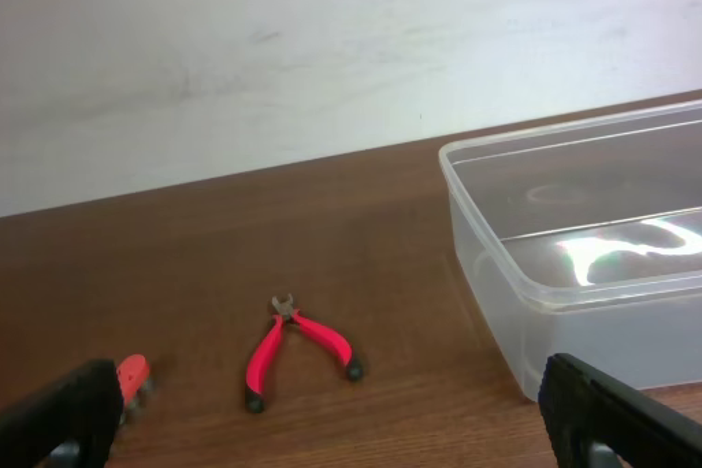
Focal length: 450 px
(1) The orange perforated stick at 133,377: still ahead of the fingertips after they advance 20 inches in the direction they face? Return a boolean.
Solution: false
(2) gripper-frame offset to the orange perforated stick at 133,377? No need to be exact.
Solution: 14 centimetres to the left, 16 centimetres down, 16 centimetres forward
